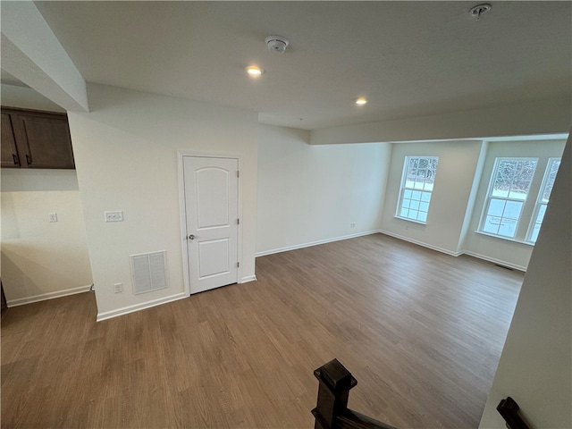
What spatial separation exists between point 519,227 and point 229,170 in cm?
591

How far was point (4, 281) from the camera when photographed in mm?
2816

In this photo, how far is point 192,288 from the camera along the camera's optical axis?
331cm

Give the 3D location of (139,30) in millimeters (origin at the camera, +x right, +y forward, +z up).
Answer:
(-856, 1319, 1076)

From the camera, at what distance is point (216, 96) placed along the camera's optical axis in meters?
2.59

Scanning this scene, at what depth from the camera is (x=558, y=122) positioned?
6.67ft

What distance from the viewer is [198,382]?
2047 mm

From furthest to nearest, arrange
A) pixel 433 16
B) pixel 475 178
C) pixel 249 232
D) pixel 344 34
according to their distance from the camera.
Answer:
pixel 475 178
pixel 249 232
pixel 344 34
pixel 433 16

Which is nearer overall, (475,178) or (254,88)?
(254,88)

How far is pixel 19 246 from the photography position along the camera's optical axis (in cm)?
280

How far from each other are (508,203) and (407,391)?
194 inches

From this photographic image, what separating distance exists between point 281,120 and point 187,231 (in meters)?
2.36

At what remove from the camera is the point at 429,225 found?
18.9 feet

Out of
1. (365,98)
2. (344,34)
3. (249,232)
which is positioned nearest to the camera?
(344,34)

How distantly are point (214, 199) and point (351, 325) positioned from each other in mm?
2491

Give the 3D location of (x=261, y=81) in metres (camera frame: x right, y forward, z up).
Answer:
(-0.22, 2.04, 1.20)

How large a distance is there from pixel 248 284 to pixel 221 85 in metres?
2.86

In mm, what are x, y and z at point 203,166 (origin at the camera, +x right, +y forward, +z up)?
(-1106, 3012, 640)

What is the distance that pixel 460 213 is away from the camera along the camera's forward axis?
5180mm

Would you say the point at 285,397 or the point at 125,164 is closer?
the point at 285,397

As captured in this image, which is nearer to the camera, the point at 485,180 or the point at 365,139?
the point at 365,139

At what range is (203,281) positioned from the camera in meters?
3.39

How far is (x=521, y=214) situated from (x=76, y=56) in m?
7.16
